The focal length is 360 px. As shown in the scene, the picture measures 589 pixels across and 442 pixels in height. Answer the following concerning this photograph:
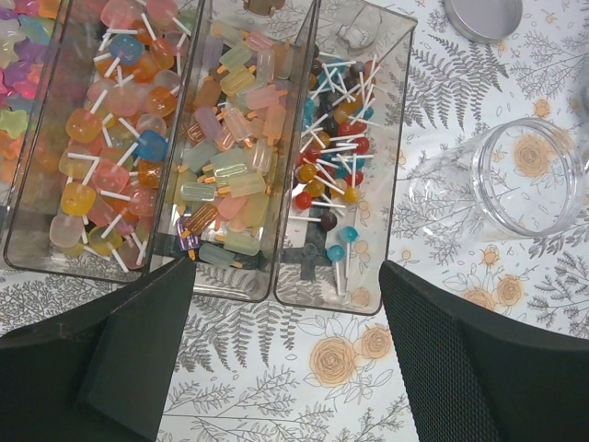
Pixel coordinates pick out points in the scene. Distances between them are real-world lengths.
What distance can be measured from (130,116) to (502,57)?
0.371 m

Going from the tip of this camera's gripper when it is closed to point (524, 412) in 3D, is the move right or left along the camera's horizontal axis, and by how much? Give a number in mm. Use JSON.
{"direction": "right", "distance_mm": 42}

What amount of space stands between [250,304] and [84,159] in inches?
6.34

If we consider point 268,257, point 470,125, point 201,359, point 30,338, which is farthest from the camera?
point 470,125

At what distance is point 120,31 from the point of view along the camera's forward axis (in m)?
0.270

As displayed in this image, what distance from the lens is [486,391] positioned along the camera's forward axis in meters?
0.070

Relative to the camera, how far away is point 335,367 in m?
0.299

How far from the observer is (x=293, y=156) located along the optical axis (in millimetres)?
248

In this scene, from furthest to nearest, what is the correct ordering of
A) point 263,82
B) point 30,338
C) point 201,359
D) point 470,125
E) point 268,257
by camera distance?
1. point 470,125
2. point 263,82
3. point 201,359
4. point 268,257
5. point 30,338

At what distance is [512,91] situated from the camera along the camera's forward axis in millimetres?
372

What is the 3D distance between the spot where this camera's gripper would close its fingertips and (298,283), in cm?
15.4

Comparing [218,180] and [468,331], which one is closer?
[468,331]

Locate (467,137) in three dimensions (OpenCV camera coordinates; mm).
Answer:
(178, -85, 353)

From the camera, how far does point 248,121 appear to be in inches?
11.50

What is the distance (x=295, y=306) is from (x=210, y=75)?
7.85 inches

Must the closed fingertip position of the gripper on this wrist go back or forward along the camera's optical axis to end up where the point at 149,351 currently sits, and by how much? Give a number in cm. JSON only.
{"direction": "back", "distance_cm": 4.3}

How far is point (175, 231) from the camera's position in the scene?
281mm

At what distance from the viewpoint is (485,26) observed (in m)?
0.368

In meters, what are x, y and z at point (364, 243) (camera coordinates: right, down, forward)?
(0.068, 0.017, 0.317)

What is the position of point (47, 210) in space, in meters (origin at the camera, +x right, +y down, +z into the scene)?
(-0.160, -0.009, 0.239)

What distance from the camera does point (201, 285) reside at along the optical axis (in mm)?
282

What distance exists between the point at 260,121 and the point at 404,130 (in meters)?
0.139

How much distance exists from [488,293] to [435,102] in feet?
0.622

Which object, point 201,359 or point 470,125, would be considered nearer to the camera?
point 201,359

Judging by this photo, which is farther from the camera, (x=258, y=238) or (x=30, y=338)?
(x=258, y=238)

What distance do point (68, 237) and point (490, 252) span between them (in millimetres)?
360

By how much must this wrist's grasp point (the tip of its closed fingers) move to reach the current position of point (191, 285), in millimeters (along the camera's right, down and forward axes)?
(-39, 8, 2)
